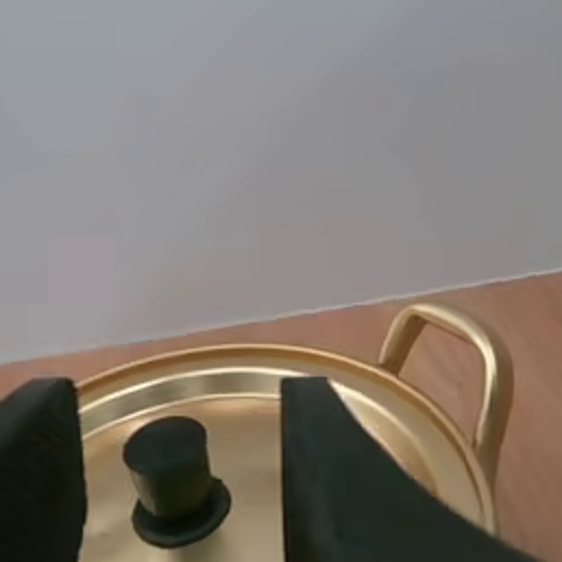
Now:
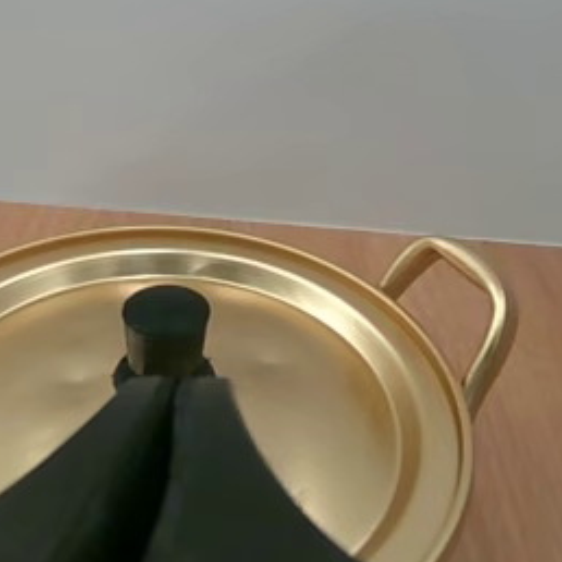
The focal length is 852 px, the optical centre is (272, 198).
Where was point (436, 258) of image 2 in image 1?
[423, 322]
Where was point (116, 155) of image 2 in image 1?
[117, 291]
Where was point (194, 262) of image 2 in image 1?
[190, 384]
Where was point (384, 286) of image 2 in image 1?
[382, 361]
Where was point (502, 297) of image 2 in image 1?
[489, 347]
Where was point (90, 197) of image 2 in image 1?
[102, 336]
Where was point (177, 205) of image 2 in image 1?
[187, 324]
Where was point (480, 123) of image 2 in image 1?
[454, 173]
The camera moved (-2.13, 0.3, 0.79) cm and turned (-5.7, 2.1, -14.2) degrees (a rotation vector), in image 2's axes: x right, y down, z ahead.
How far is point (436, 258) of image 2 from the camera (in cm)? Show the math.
Match in image 1: (423, 322)
Lens distortion: small
With the camera's turn undone = (423, 322) rotated by (5.7, -2.1, 14.2) degrees = (366, 266)
Parallax in x = 366 - 436 = -70 px
Pixels from centre = 366 - 272 = 94 px
Depth = (focal length × move right - pixels from centre × move ahead) / parallax = (852 × (-2.13) - 94 × 0.79) / (-70) = (-1814.76 - 74.26) / (-70) = -1889.02 / (-70) = 27.0 cm
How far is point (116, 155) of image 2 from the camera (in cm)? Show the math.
Match in image 1: (117, 291)
Lens distortion: small
With the camera's turn undone = (117, 291) rotated by (5.7, -2.1, 14.2) degrees = (78, 162)
Parallax in x = 78 - 116 = -38 px
Pixels from centre = 78 - 272 = -194 px
Depth = (focal length × move right - pixels from centre × move ahead) / parallax = (852 × (-2.13) - (-194) × 0.79) / (-38) = (-1814.76 - (-153.26)) / (-38) = -1661.5 / (-38) = 43.7 cm
